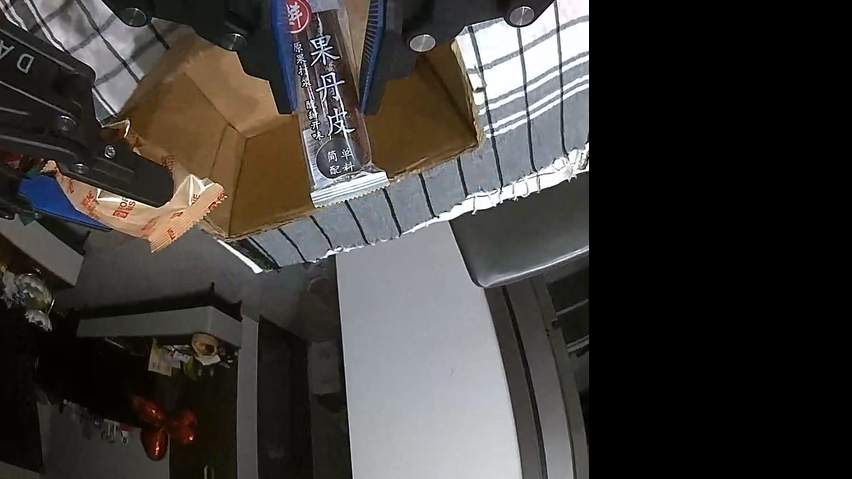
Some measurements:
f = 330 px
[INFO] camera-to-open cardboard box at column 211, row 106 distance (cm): 33.8
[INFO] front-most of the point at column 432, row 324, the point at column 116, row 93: point at column 116, row 93
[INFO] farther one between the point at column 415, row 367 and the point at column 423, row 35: point at column 415, row 367
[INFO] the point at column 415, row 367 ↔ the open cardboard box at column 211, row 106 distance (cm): 114.4
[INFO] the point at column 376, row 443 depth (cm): 104.2
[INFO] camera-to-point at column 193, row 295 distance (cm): 258.9
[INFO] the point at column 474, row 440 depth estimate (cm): 87.3
